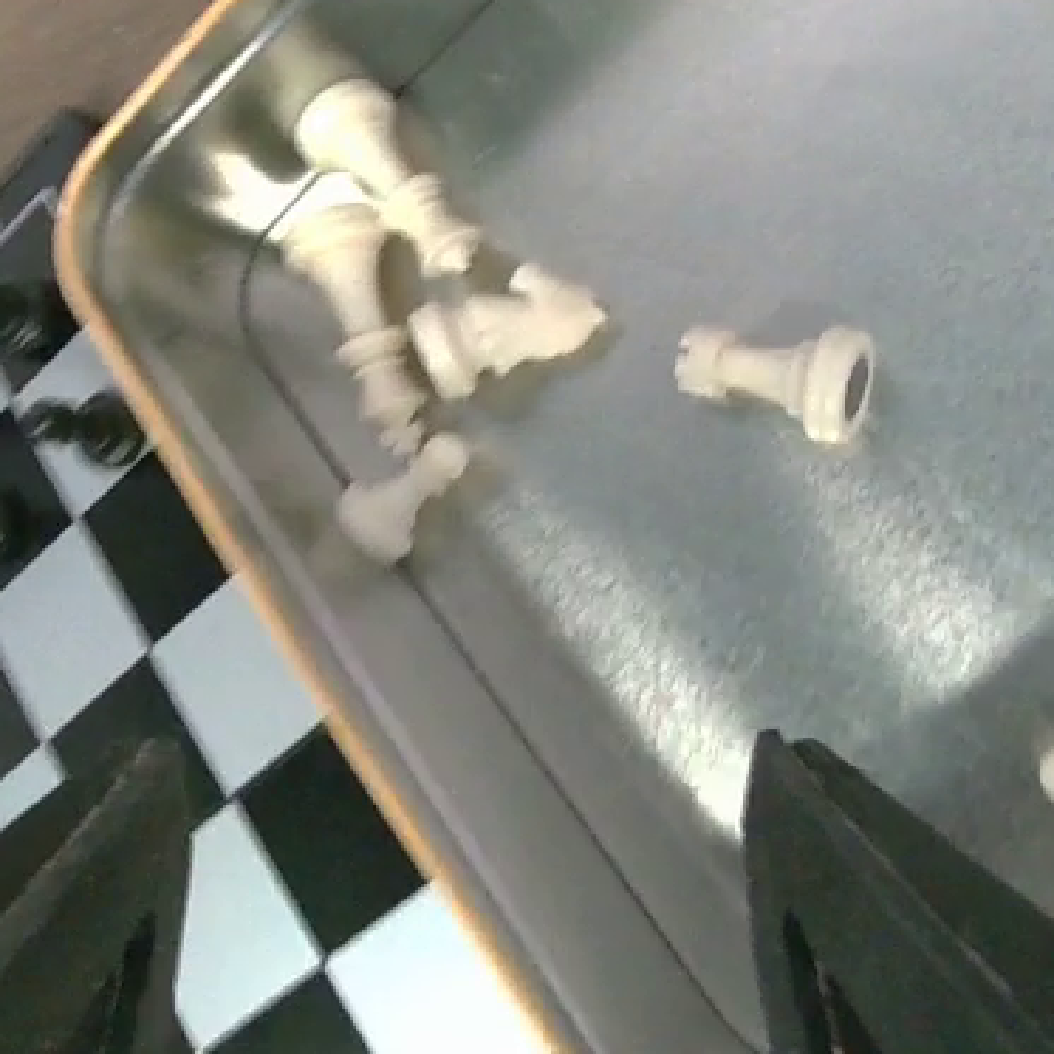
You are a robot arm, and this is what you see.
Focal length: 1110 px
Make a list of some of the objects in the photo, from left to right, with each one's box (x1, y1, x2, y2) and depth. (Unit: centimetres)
1. black chess piece: [20, 393, 147, 469], 21.2 cm
2. white chess piece: [280, 203, 427, 455], 20.1 cm
3. white chess piece: [291, 79, 480, 277], 20.0 cm
4. white chess piece: [336, 432, 469, 565], 19.4 cm
5. white chess piece: [407, 263, 608, 401], 19.0 cm
6. white chess piece: [675, 325, 876, 444], 16.5 cm

